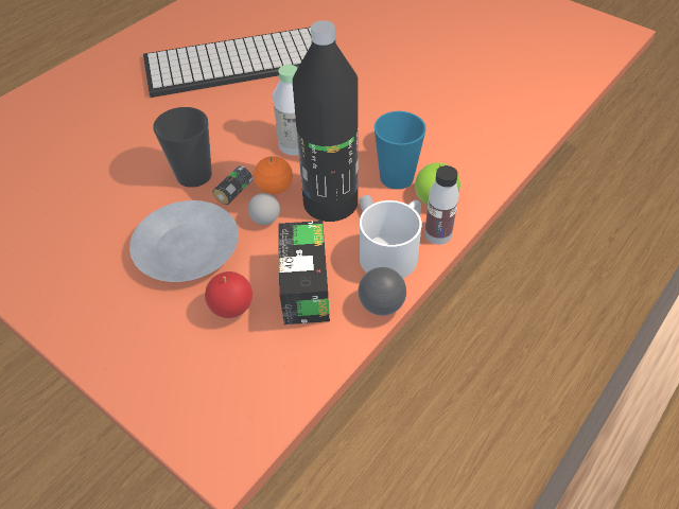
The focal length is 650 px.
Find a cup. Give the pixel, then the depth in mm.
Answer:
(398,155), 997 mm

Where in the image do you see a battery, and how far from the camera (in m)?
(232, 185), 1.038 m

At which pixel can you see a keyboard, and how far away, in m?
[224, 62], 1.270 m

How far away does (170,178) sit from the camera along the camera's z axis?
3.584ft

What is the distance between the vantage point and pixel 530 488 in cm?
149.8

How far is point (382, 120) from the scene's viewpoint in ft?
3.357

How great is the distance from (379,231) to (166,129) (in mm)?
376

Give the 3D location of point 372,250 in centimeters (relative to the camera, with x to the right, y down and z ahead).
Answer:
(4.7, -0.5, 90.8)

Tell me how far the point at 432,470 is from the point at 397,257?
815mm

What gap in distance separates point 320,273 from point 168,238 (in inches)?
10.90

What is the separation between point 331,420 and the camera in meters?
1.618

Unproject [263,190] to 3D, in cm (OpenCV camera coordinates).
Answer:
(-12.0, -10.2, 104.1)

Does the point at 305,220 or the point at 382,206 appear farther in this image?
the point at 305,220

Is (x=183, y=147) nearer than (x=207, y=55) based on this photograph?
Yes

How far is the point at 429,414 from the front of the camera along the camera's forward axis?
1.622 meters

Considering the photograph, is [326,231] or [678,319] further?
[326,231]

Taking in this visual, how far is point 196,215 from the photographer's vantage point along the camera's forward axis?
1025mm

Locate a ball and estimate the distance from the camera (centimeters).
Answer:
(382, 291), 86.3 centimeters

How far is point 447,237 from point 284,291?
0.277 meters

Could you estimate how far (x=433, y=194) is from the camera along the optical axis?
92.4 centimetres

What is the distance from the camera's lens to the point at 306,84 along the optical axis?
2.771 feet
